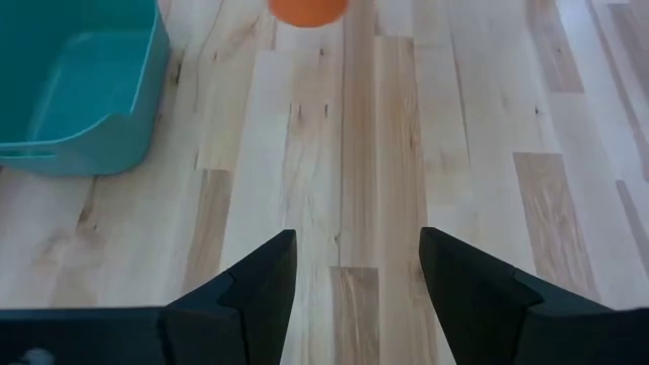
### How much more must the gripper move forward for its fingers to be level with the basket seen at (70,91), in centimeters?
Around 25.5 centimeters.

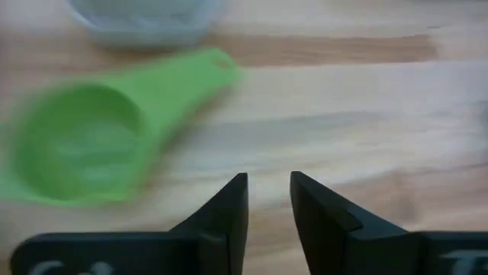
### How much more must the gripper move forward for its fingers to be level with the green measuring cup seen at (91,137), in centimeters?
Around 4.1 centimeters.

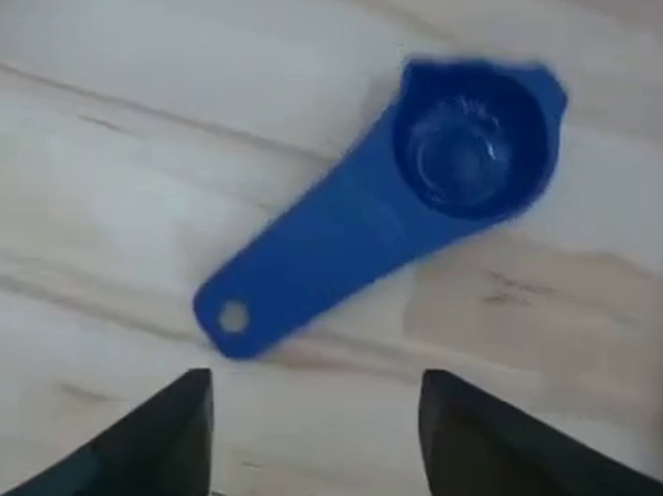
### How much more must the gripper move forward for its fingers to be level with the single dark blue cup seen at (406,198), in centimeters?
Around 8.7 centimeters.

